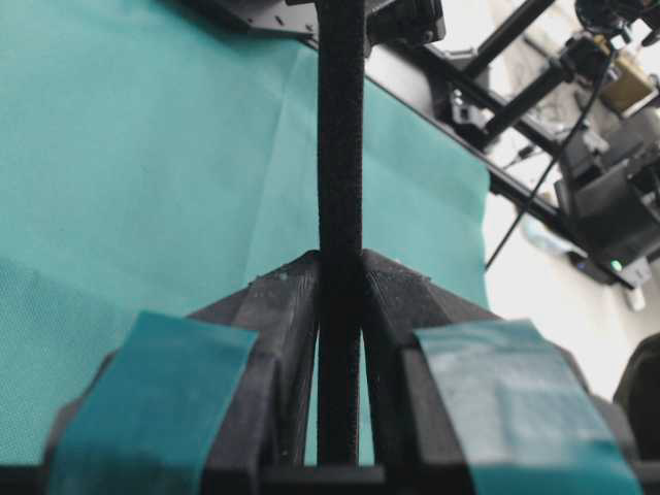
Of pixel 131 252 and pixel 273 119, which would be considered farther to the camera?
pixel 273 119

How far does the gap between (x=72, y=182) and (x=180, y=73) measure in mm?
150

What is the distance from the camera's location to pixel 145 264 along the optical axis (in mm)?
365

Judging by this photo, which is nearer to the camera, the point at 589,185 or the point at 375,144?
the point at 375,144

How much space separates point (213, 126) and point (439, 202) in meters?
0.239

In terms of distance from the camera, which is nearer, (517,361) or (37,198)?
(517,361)

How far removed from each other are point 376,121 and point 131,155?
28.1 centimetres

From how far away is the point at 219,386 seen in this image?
0.073 meters

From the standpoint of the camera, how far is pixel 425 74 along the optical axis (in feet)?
2.621

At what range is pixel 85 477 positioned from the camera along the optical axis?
0.201 feet

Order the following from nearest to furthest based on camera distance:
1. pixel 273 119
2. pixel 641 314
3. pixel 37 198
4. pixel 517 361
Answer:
pixel 517 361 → pixel 37 198 → pixel 273 119 → pixel 641 314

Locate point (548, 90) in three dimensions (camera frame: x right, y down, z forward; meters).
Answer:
(0.255, -0.171, 0.733)

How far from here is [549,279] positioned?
2.839 m

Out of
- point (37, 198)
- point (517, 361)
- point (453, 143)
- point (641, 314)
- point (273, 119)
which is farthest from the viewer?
point (641, 314)

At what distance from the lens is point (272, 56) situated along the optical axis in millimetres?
575

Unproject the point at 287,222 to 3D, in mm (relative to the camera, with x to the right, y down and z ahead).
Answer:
(-23, -15, 462)

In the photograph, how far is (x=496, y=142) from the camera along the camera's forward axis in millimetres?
795

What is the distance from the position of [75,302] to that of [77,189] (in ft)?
0.237

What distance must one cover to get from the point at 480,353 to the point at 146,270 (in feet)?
1.004

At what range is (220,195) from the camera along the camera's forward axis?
434mm

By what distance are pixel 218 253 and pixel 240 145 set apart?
10.6cm

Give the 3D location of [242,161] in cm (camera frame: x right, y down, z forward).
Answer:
(-5.5, -5.8, 46.8)

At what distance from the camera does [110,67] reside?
43.6 centimetres
